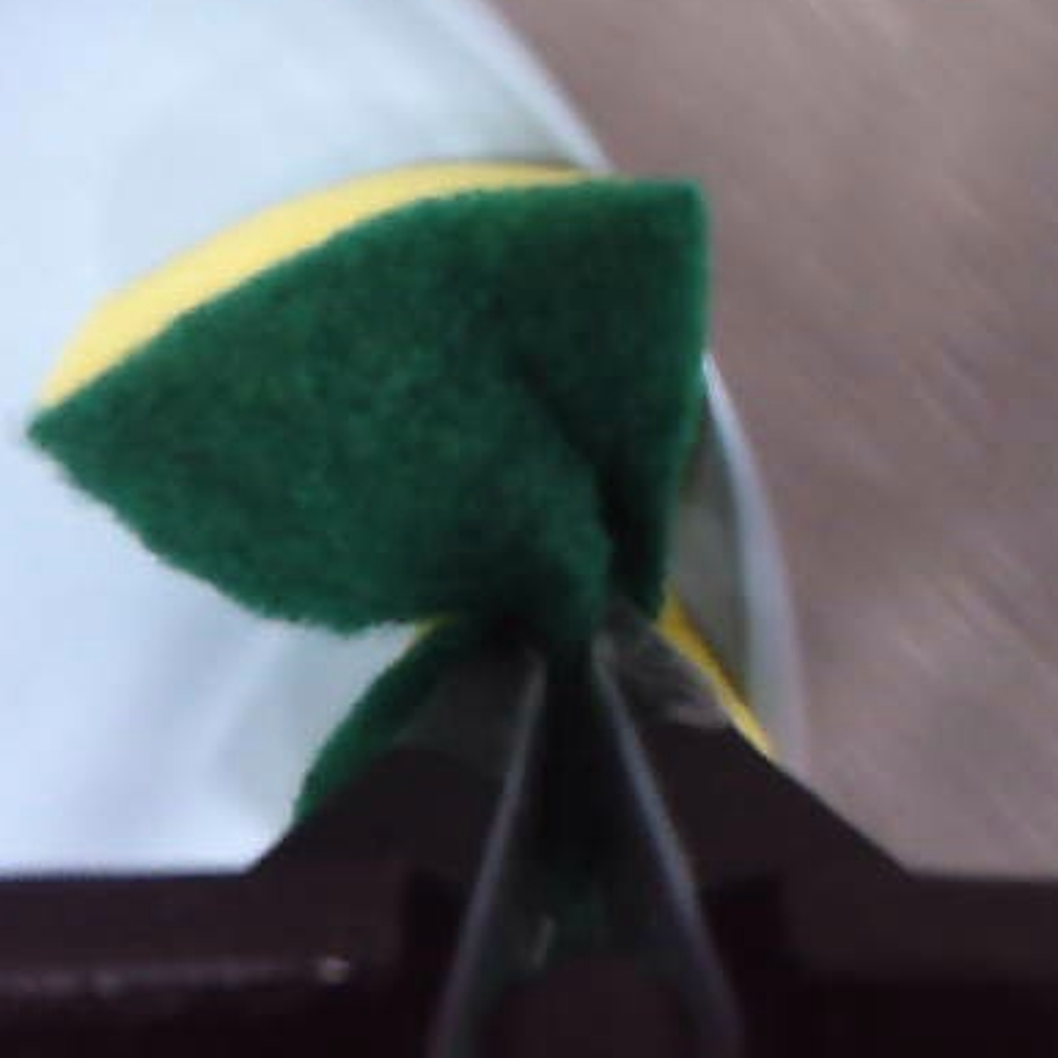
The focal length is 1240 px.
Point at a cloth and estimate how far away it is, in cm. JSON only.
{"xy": [397, 430], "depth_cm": 12.3}
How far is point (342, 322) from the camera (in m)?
0.123
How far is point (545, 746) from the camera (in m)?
0.111
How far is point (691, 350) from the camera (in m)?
0.134
